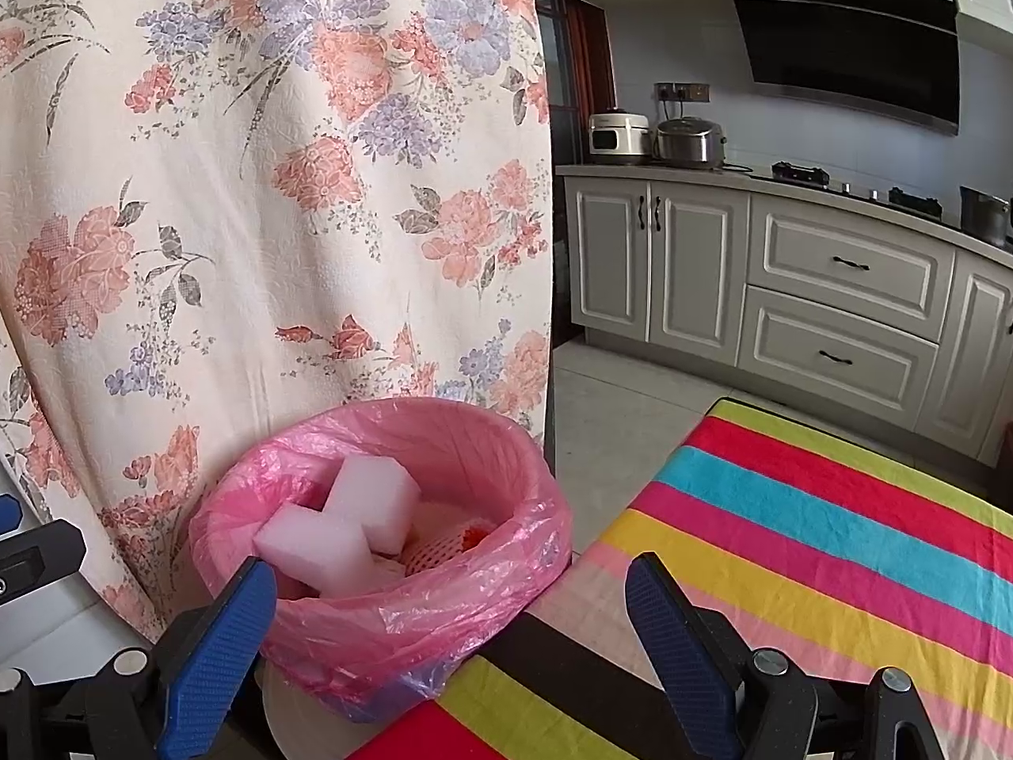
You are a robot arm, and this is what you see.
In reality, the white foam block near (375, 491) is 7 cm wide.
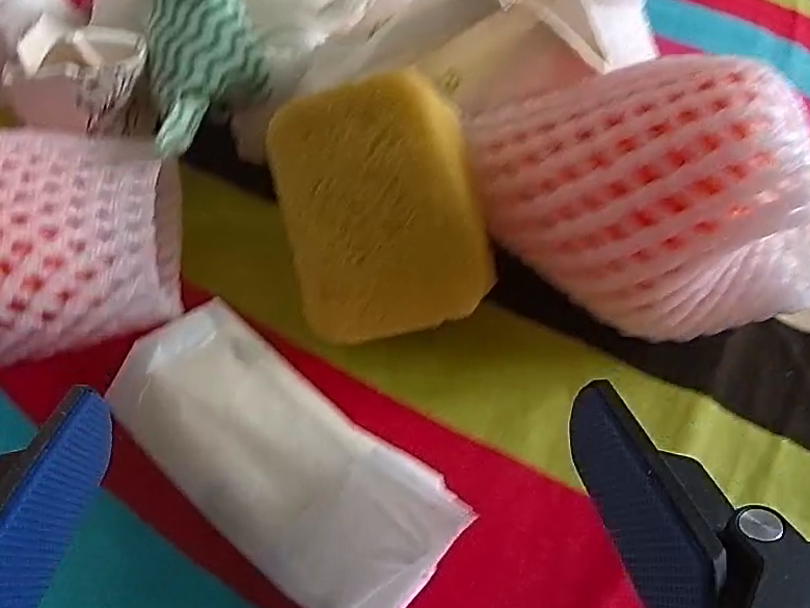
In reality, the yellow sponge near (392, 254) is 5 cm wide.
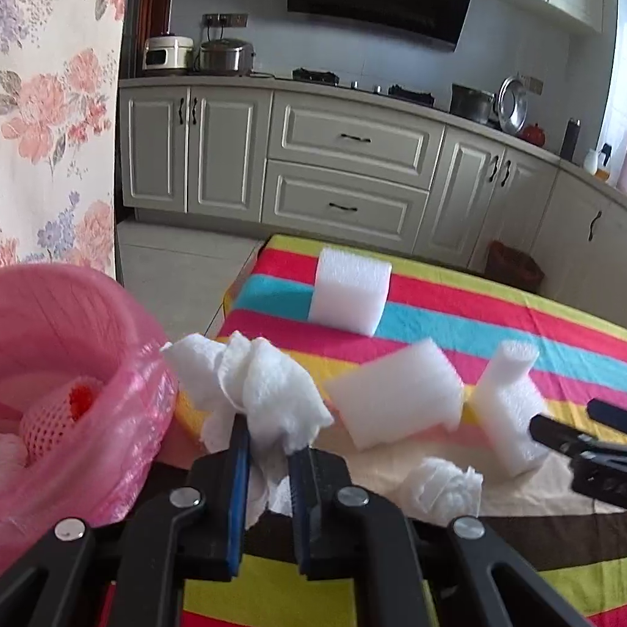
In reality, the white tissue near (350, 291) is 6 cm wide.
